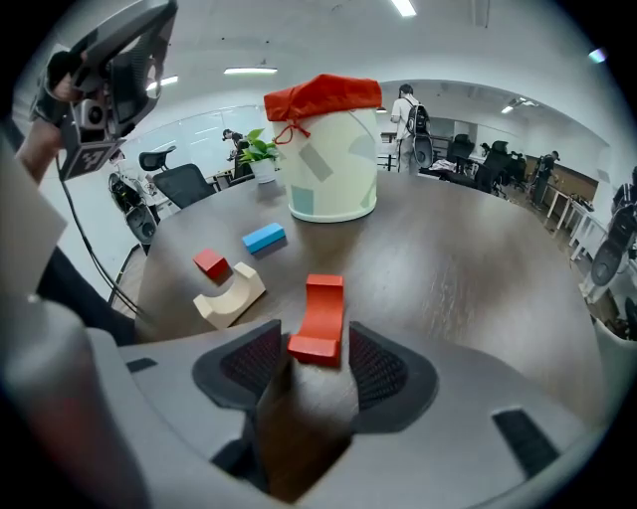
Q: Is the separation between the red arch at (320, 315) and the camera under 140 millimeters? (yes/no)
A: Yes.
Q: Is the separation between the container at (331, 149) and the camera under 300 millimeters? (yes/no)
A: Yes.
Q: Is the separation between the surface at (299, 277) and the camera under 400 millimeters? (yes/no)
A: Yes.
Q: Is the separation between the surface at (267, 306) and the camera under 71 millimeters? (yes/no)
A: No.
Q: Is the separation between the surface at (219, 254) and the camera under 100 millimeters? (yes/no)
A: No.
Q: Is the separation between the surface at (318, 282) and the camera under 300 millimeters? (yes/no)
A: Yes.
